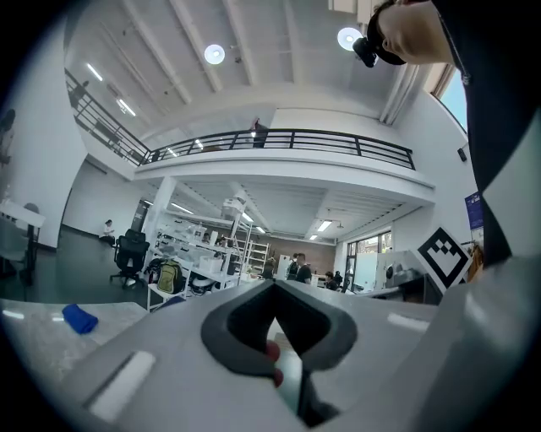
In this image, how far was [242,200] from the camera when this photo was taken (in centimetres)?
205.9

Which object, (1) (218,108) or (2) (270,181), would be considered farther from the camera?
(1) (218,108)

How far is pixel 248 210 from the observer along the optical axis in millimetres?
3889

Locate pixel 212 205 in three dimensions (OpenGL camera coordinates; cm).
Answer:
(-226.9, 42.7, -453.9)

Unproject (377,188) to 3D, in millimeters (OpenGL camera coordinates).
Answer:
(1494, 404, -1502)

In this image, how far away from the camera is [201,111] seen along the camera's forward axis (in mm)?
3094

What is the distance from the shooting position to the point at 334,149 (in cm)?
201.0

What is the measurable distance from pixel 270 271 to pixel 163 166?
5447mm

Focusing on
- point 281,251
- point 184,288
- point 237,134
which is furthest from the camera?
point 281,251

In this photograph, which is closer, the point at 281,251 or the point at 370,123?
the point at 370,123

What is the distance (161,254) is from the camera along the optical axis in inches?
68.11

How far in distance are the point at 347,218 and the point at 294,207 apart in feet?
5.32

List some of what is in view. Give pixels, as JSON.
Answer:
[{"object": "blue trash", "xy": [79, 318]}]

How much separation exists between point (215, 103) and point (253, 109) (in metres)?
1.41

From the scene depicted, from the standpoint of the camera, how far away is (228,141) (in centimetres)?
263.1

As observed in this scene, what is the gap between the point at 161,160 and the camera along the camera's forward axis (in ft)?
7.94

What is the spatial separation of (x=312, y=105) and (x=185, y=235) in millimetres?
3980

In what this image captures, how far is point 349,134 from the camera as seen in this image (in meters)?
1.98
